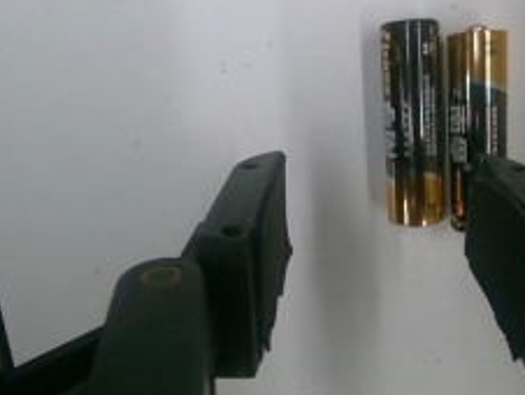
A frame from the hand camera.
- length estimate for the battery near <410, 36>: 0.05 meters
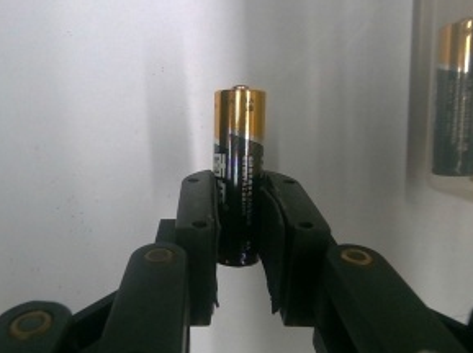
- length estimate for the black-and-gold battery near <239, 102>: 0.05 meters
